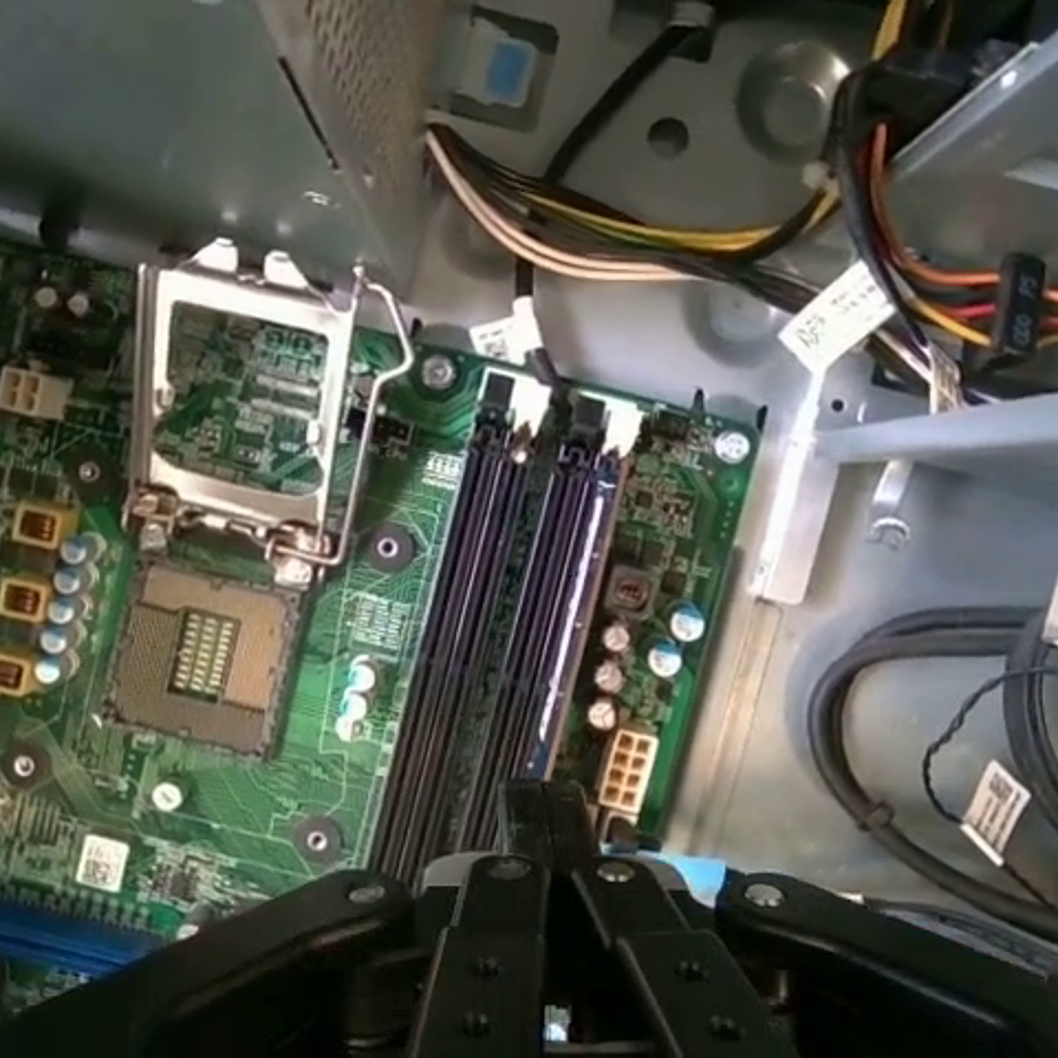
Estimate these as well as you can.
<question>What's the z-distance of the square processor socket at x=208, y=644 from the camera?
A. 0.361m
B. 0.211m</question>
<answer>B</answer>
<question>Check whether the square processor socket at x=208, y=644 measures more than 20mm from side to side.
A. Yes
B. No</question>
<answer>A</answer>
